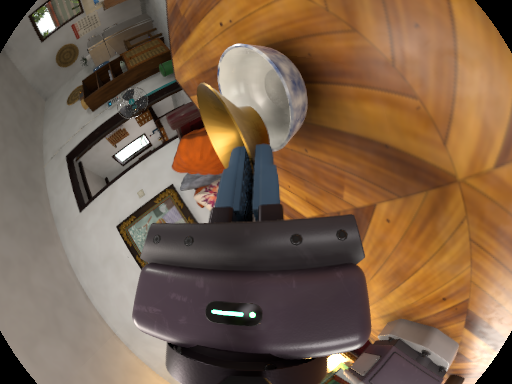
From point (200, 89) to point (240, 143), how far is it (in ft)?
0.239

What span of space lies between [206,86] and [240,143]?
7.9cm

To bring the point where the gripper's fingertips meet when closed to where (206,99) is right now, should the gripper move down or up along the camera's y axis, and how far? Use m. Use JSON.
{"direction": "up", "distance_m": 0.070}

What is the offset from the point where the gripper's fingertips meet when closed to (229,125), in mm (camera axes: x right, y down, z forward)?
(-28, -51, 46)

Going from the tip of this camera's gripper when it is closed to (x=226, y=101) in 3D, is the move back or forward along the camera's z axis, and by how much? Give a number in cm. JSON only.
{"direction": "back", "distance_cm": 2.4}

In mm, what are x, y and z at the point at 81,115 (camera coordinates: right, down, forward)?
(-3027, -1327, 1740)

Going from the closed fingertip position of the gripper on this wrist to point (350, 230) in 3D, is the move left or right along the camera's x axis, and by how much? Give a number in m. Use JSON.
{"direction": "right", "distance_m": 0.037}

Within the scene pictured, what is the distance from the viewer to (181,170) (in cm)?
101.2

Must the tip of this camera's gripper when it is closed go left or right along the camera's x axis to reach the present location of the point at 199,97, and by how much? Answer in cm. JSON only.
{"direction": "left", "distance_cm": 5.6}

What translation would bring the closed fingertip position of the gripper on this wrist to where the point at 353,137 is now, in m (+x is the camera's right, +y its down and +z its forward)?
(0.103, -0.037, 0.029)

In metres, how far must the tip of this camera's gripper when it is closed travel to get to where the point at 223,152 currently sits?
0.089

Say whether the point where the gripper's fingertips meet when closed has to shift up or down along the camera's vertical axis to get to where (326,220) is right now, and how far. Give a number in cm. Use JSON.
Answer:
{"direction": "down", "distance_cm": 3.1}

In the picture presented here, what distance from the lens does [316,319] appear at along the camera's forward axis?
0.042 metres

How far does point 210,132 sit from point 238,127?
0.366ft

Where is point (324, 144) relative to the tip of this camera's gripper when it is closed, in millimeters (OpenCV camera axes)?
(85, -39, 70)

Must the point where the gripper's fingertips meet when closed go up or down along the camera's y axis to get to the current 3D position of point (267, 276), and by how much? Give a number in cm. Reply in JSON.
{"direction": "down", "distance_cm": 4.9}

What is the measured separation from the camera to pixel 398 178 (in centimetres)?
13.5

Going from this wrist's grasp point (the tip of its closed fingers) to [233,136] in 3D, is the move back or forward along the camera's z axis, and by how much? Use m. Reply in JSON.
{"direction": "forward", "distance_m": 0.054}

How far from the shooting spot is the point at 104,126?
1862 mm

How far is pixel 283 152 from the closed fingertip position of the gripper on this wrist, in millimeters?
168
